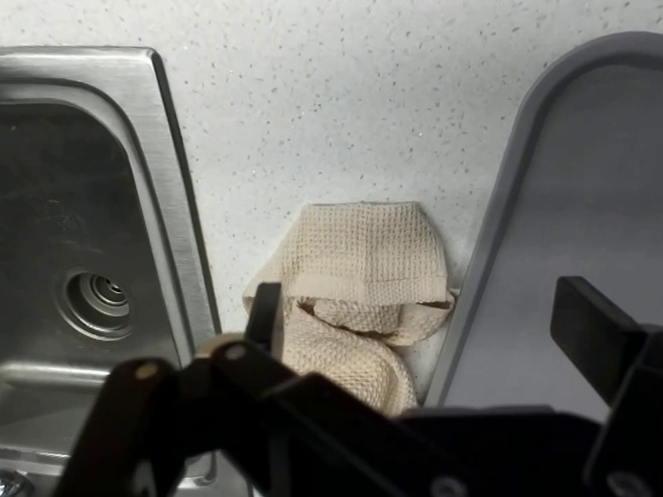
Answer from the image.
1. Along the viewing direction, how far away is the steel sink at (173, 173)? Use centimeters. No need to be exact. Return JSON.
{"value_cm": 38}
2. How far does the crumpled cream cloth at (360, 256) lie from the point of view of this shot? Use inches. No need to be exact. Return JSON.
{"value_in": 14}
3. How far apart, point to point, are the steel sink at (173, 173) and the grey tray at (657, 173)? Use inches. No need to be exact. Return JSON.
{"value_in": 13}
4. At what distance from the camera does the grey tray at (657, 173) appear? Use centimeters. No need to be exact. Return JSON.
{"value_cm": 33}
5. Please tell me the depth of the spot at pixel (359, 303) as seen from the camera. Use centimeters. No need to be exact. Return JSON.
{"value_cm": 37}
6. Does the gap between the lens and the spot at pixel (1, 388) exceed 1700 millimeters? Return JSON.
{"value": false}
